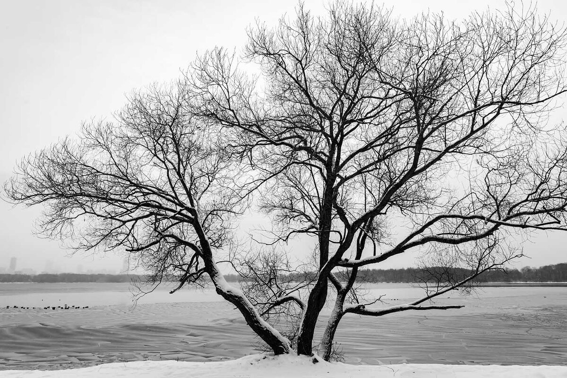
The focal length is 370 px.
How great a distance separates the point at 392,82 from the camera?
8836 millimetres

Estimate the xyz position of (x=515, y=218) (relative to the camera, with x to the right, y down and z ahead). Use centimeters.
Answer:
(561, 70, 907)

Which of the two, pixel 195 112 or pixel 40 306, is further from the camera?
pixel 40 306

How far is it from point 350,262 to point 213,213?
4.57 metres

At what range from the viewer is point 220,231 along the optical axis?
12359mm

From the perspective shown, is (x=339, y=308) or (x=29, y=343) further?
(x=29, y=343)

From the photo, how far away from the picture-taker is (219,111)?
34.2 ft

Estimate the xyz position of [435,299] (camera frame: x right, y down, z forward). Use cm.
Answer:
(2105, 1530, 5172)

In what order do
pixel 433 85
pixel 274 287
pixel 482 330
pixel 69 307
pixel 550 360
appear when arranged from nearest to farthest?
1. pixel 433 85
2. pixel 274 287
3. pixel 550 360
4. pixel 482 330
5. pixel 69 307

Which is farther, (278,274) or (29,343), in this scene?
(29,343)

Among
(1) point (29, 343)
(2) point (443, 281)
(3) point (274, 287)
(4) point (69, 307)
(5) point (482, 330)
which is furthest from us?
(4) point (69, 307)

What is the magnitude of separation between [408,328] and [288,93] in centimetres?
2394

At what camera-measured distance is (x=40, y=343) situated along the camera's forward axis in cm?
2128

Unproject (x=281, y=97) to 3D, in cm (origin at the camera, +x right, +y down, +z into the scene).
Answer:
(-6, -263, 1070)

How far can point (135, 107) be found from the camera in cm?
1135

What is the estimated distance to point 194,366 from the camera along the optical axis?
34.1 ft

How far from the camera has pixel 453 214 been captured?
925 centimetres

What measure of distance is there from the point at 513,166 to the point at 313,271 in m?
6.37

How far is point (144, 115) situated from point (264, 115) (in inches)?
144

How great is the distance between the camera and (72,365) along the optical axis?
15.3 m

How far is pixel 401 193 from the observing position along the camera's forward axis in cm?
1048

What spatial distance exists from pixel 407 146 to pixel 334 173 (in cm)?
190

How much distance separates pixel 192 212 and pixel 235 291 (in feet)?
8.49
